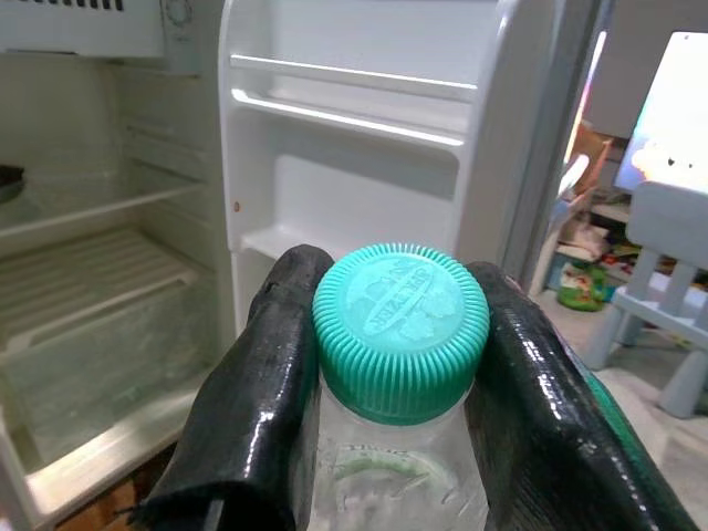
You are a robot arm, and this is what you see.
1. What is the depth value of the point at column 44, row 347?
About 62.3 centimetres.
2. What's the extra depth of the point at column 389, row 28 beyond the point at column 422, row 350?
About 37.9 centimetres.
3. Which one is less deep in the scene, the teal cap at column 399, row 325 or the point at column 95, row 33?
The teal cap at column 399, row 325.
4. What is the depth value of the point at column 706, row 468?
About 113.9 centimetres.
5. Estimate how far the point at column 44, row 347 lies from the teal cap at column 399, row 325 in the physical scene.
About 71.8 centimetres.
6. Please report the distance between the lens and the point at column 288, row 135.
About 59.4 centimetres.
